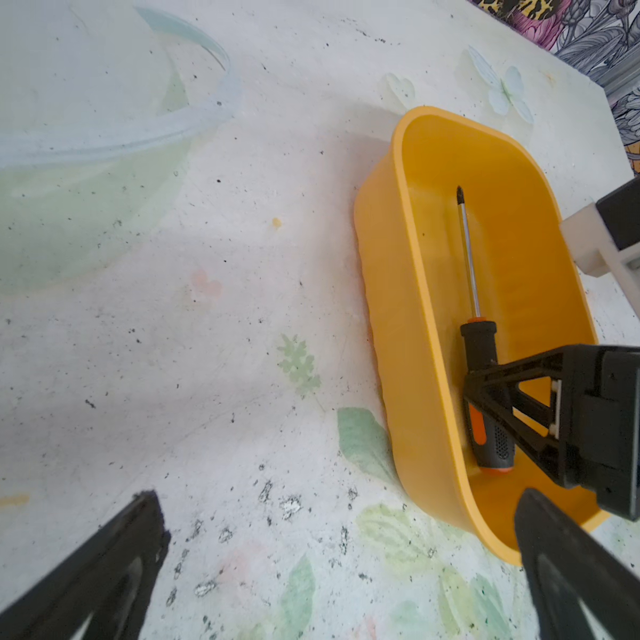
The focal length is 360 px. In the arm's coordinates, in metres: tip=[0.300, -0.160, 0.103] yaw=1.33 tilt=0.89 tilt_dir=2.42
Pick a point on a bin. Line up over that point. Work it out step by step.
Bin: pixel (402, 333)
Spot straight below the gripper: (245, 474)
Offset right in the image ≈ 0.072 m
Offset up in the image ≈ 0.068 m
Image right, in the arm's axes = (cos(yaw), sin(yaw)) = (cos(1.33), sin(1.33)) = (0.238, 0.971)
Image up, in the arm's axes = (-sin(yaw), cos(yaw)) = (-0.971, 0.238)
Move = offset right × image right + offset up × image up = 0.072 × (0.238, 0.971) + 0.068 × (-0.971, 0.238) = (-0.049, 0.086) m
Goal = tip + move = (0.300, -0.160) + (-0.049, 0.086) = (0.251, -0.074) m
Length of the move = √((-0.049)² + 0.086²) = 0.099 m
Already lined up (within 0.02 m)? 0.099 ≥ 0.02, so no
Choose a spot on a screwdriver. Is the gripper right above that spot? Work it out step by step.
Screwdriver: pixel (478, 344)
Spot straight below the gripper: (245, 474)
Offset right in the image ≈ 0.162 m
Offset up in the image ≈ 0.076 m
Image right, in the arm's axes = (cos(yaw), sin(yaw)) = (cos(1.33), sin(1.33)) = (0.238, 0.971)
Image up, in the arm's axes = (-sin(yaw), cos(yaw)) = (-0.971, 0.238)
Move = offset right × image right + offset up × image up = 0.162 × (0.238, 0.971) + 0.076 × (-0.971, 0.238) = (-0.035, 0.175) m
Goal = tip + move = (0.300, -0.160) + (-0.035, 0.175) = (0.265, 0.015) m
Length of the move = √((-0.035)² + 0.175²) = 0.178 m
Lined up (within 0.02 m)? 0.178 ≥ 0.02, so no
